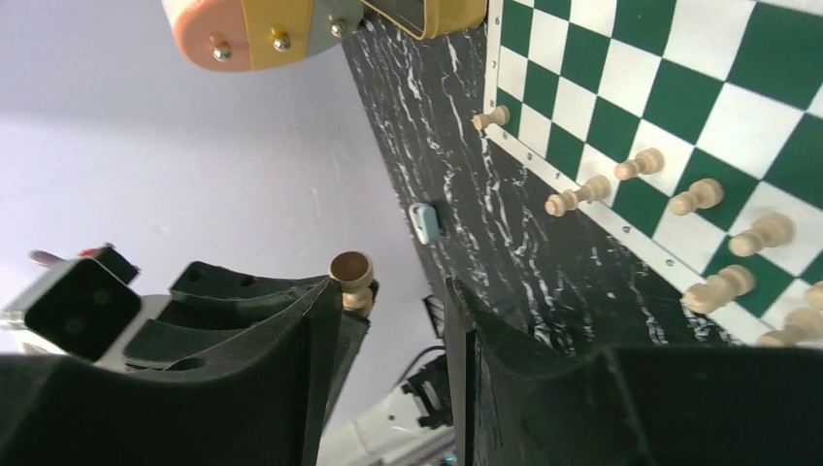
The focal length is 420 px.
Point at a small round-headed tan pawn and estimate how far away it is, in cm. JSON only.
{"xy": [498, 116], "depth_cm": 37.7}
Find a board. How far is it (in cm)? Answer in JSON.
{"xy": [687, 77], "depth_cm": 22.0}
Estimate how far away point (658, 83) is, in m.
0.236
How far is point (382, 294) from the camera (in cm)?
85.7
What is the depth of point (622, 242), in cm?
30.8
